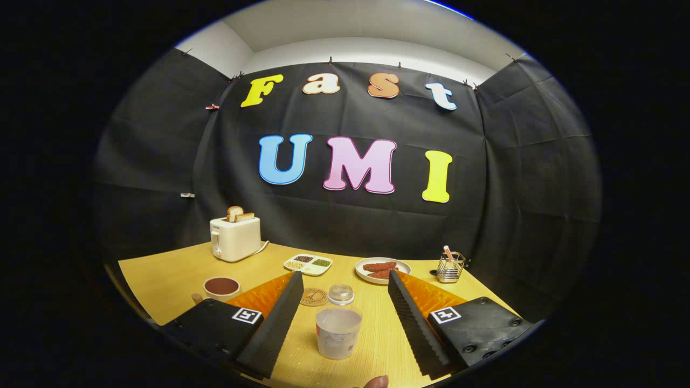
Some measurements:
The actual distance between the translucent white bottle at (338, 332) and the round brownish coaster at (314, 296) is close to 8.4 inches.
In the depth comparison of the translucent white bottle at (338, 332) and the round brownish coaster at (314, 296), the closer one is the translucent white bottle.
The divided tray at (308, 264) has a depth from the camera of 21.2 inches.
The camera is separated from the surface at (441, 151) by 32.0 inches.
Measured from the camera, the surface at (299, 265) is 20.5 inches away.
The surface at (344, 178) has a depth from the camera of 33.3 inches.
Straight-line distance, the surface at (242, 286) to the divided tray at (308, 264): 9.3 inches.
The surface at (242, 286) lies at roughly 14.4 inches from the camera.
